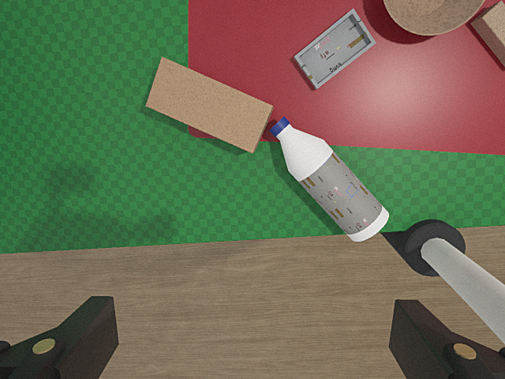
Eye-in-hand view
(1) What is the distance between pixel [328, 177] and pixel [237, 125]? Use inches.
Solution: approximately 6 inches
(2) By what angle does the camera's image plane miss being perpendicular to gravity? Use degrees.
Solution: approximately 14 degrees
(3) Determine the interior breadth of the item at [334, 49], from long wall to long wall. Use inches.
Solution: approximately 2 inches
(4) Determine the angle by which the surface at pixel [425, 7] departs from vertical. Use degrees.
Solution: approximately 90 degrees
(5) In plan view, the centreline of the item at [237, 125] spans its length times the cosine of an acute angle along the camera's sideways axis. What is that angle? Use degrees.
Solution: approximately 23 degrees
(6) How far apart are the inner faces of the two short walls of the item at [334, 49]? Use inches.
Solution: approximately 4 inches
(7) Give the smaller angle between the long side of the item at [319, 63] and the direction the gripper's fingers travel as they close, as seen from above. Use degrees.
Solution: approximately 38 degrees
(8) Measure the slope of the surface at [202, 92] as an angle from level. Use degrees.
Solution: approximately 0 degrees
